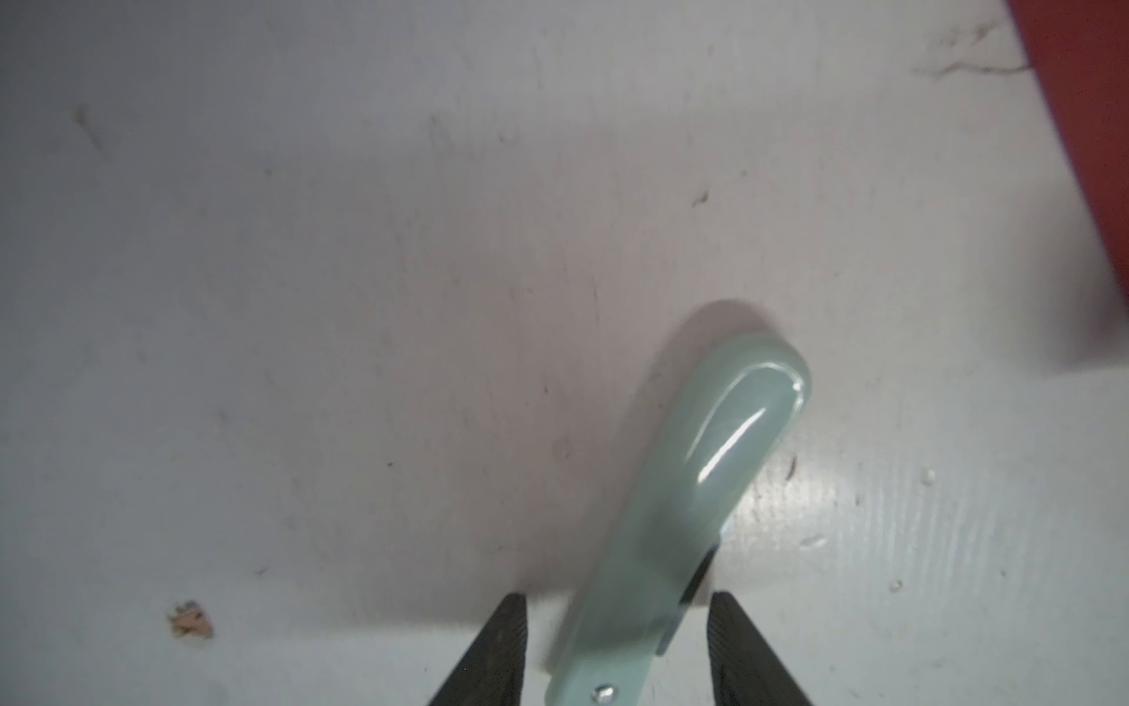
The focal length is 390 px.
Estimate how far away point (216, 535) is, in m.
0.09
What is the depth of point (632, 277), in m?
0.08
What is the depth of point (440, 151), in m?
0.07
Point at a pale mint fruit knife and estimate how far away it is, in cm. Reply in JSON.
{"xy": [747, 390], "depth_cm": 7.6}
